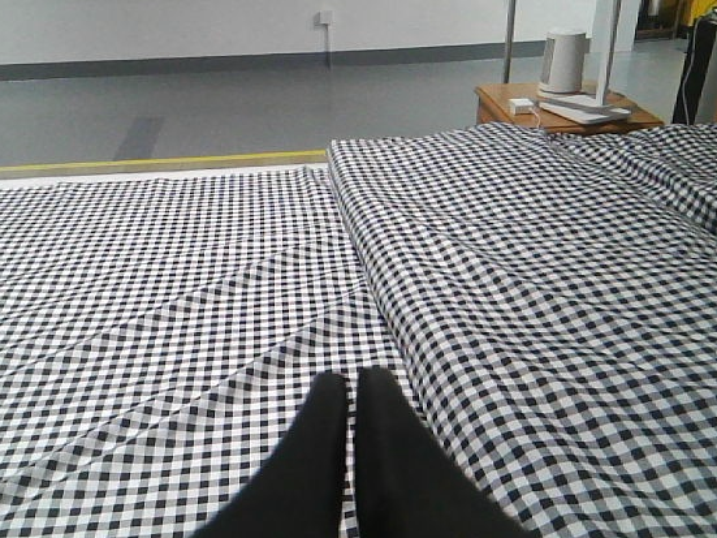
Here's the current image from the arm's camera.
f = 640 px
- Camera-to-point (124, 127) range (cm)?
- 348.2 centimeters
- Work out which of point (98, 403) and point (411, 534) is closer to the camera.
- point (411, 534)
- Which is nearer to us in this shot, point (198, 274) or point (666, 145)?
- point (198, 274)
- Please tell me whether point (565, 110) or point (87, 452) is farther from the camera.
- point (565, 110)
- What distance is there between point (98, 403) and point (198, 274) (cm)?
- 31.7 centimeters
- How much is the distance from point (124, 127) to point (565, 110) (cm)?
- 253.1 centimeters
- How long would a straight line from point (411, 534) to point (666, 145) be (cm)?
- 153.5 centimeters
